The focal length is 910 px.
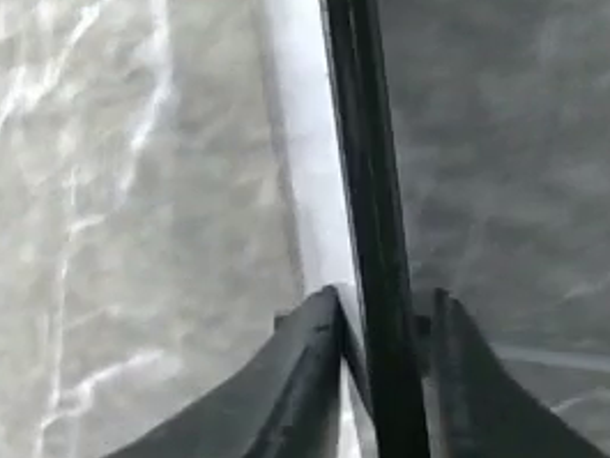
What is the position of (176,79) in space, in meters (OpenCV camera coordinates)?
(-0.050, -0.060, 0.367)

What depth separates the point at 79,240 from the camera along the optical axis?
1.483ft

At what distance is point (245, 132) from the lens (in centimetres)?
34.7

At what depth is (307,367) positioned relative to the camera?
11.1cm

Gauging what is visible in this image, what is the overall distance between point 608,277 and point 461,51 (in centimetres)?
8.0

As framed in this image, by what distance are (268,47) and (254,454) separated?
0.839 feet

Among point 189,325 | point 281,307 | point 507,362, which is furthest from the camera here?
point 189,325

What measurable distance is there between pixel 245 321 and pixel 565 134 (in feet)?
0.571

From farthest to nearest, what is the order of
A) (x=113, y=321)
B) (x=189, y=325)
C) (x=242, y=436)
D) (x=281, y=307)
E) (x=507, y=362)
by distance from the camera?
(x=113, y=321)
(x=189, y=325)
(x=281, y=307)
(x=507, y=362)
(x=242, y=436)

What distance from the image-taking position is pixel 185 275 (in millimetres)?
400

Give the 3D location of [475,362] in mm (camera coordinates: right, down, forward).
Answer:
(21, 16, 108)

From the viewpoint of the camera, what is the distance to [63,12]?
1.340ft

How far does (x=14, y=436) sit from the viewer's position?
570mm

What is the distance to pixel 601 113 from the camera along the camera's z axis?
0.241 metres

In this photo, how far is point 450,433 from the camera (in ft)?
0.291

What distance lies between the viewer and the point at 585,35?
238 mm

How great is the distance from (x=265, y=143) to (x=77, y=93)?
0.392 feet

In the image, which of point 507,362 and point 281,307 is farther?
point 281,307

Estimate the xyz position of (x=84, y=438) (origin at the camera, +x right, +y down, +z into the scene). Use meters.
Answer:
(-0.117, 0.112, 0.508)

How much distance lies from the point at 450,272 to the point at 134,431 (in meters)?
0.233

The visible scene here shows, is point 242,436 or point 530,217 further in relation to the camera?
point 530,217

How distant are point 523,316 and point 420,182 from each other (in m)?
0.055
